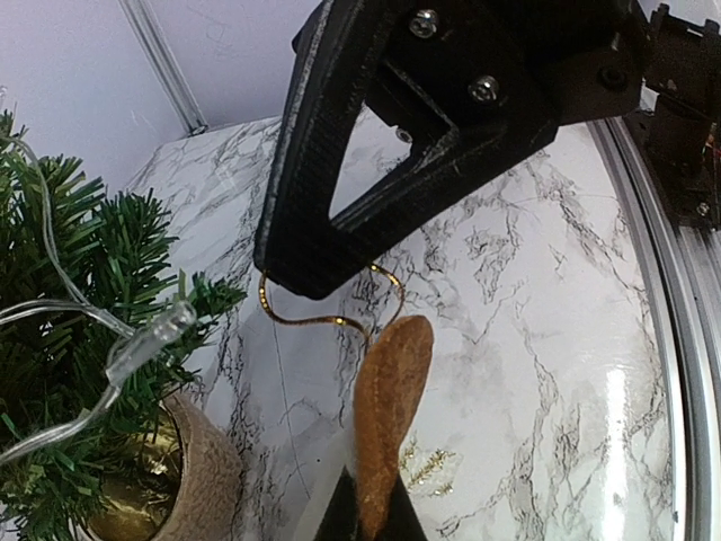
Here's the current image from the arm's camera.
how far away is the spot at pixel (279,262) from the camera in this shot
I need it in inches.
~3.0 in
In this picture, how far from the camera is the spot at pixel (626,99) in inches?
~2.8 in
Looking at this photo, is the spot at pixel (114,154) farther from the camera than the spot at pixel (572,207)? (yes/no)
yes
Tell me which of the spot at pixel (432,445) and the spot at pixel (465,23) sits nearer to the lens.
the spot at pixel (465,23)
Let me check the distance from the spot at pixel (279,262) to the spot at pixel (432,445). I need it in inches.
~6.6 in
